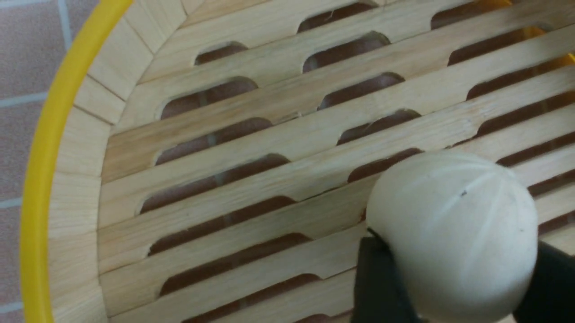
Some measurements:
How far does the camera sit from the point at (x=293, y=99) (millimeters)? 149 millimetres.
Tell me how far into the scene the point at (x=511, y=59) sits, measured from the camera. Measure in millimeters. 154 millimetres.
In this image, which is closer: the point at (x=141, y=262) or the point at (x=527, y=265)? The point at (x=527, y=265).
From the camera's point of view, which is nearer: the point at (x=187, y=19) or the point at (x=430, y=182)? The point at (x=430, y=182).
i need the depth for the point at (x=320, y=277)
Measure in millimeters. 143 millimetres.
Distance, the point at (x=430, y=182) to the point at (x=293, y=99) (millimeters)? 62 millimetres.
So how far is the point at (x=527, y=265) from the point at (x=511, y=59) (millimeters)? 89 millimetres.
